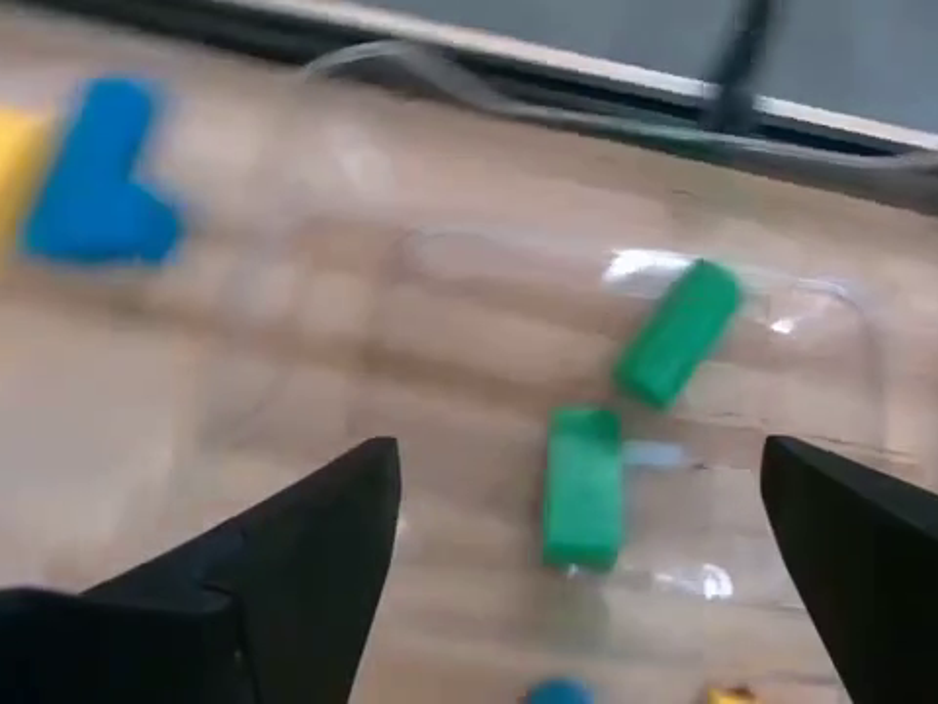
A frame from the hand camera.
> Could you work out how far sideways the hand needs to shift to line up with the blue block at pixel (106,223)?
That's 7.4 inches left.
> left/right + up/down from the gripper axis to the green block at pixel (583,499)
The gripper should go 0.4 inches right and 3.4 inches down.
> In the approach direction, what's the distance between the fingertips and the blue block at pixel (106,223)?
Approx. 6.6 inches.
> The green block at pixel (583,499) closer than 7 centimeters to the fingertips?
no
